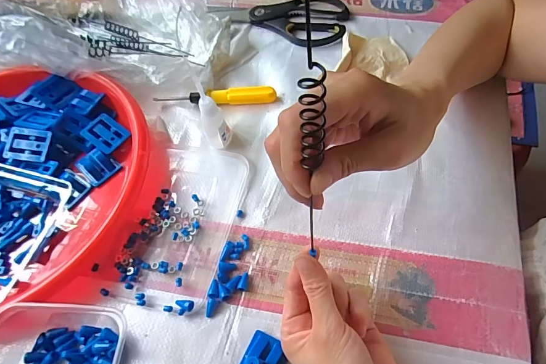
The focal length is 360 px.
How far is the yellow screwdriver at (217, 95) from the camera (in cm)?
42.9
